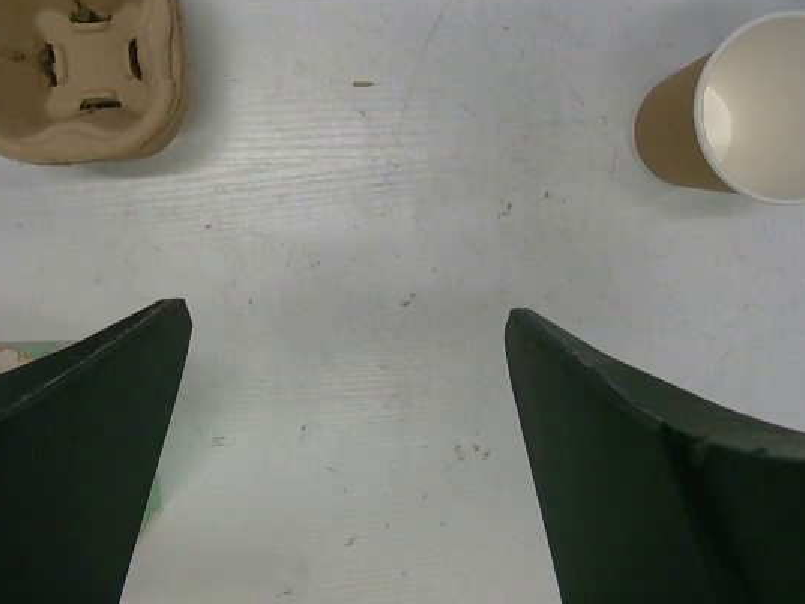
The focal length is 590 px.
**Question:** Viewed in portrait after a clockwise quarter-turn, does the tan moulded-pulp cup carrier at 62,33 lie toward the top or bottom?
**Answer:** top

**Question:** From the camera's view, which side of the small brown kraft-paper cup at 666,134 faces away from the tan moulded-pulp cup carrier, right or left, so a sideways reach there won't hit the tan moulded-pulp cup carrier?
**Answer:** right

